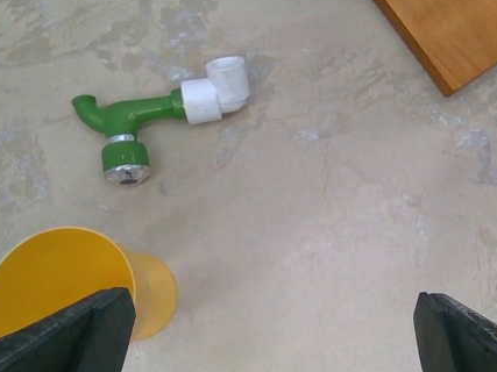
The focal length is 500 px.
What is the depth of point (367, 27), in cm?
48.1
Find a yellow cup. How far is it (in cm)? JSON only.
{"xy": [66, 264], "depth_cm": 29.1}
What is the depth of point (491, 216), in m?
0.466
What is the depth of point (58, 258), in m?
0.286
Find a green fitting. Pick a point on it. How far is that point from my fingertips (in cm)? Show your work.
Where the fingertips would meet: at (271, 301), depth ≈ 14.8 cm
Green fitting: at (118, 121), depth ≈ 42.2 cm
Forward = object depth - fingertip depth = 42.2 - 14.8 = 27.4 cm
Right of the fingertips ≈ -14.5 cm
Down from the fingertips ≈ -10.7 cm
Straight-line distance = √(forward² + right² + down²) = √(27.4² + (-14.5)² + (-10.7)²) = 32.8 cm
